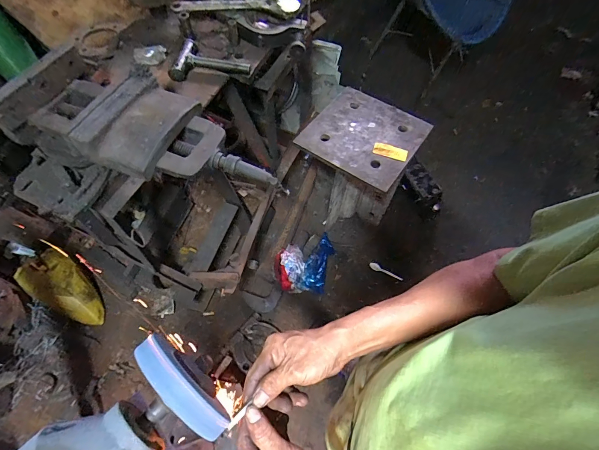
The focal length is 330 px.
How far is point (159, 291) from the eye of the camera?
4.280 feet

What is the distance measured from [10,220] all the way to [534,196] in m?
2.564

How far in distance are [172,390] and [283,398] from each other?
12.9cm

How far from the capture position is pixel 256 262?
140.3cm

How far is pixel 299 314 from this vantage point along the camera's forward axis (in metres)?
1.341

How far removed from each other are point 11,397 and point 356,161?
4.603 feet

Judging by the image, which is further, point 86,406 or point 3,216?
point 3,216

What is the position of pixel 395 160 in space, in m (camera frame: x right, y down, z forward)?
(0.319, -0.215, 1.087)

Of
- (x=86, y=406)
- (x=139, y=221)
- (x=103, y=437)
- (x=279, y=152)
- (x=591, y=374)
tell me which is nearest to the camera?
(x=591, y=374)

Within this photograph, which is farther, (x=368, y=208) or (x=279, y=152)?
(x=279, y=152)

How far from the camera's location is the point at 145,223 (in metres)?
1.407

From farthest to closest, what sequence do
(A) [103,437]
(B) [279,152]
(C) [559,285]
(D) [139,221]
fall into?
1. (B) [279,152]
2. (D) [139,221]
3. (A) [103,437]
4. (C) [559,285]

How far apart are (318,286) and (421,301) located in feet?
3.121

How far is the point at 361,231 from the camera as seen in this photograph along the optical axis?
151.7 cm

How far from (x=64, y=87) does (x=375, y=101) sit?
0.972 meters

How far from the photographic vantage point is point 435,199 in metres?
1.348

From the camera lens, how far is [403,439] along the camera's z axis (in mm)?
290

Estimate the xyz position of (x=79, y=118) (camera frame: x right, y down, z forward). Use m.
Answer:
(-0.468, -0.226, 0.695)

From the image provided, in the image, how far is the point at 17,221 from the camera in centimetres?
138.2

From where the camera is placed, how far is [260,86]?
109.2 cm

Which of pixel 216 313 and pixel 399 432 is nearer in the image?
pixel 399 432

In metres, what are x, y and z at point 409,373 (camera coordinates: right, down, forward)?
(0.108, 0.146, 0.321)

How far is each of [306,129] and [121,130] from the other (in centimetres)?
58.9
